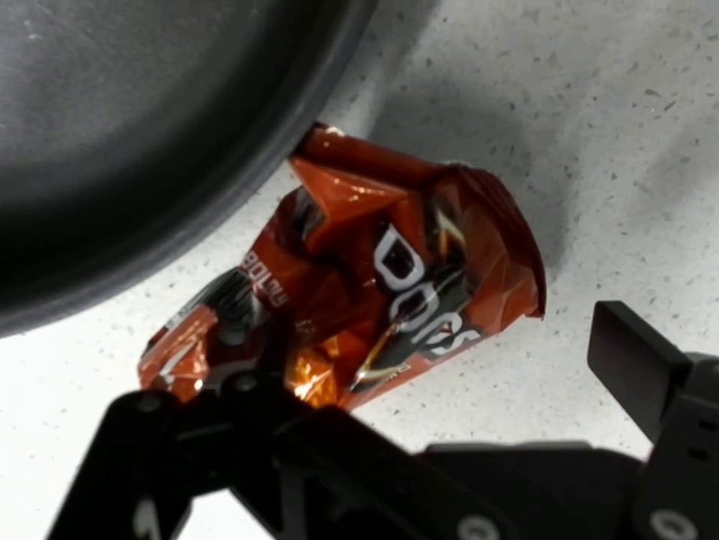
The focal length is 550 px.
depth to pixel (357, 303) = 15.3cm
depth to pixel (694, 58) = 18.6cm
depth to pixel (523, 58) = 18.0cm
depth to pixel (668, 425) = 9.1cm
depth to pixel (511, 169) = 19.6cm
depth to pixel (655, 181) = 20.3cm
